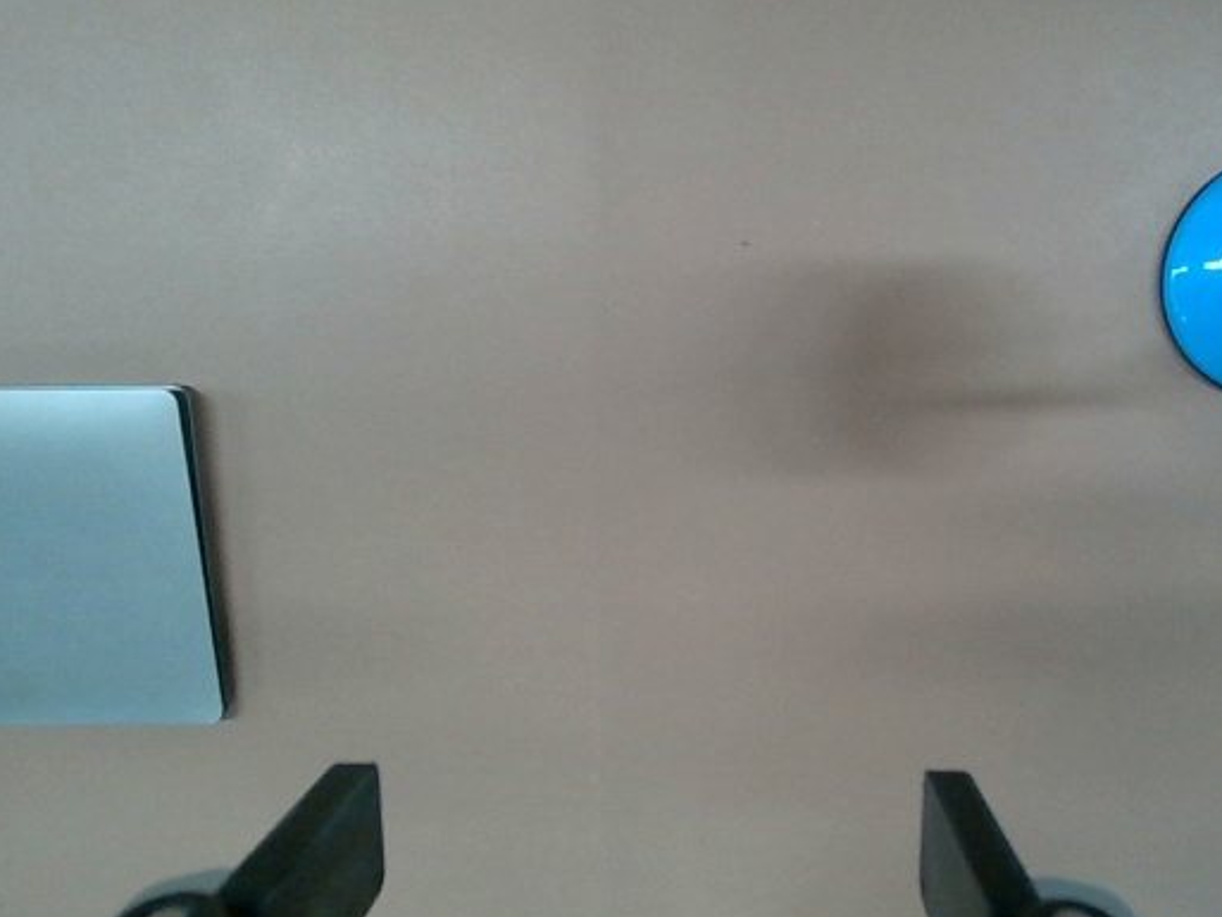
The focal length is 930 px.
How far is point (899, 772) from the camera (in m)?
0.584
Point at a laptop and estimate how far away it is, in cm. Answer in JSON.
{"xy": [82, 551], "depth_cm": 55.3}
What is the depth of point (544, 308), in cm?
53.4
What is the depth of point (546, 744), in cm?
58.2
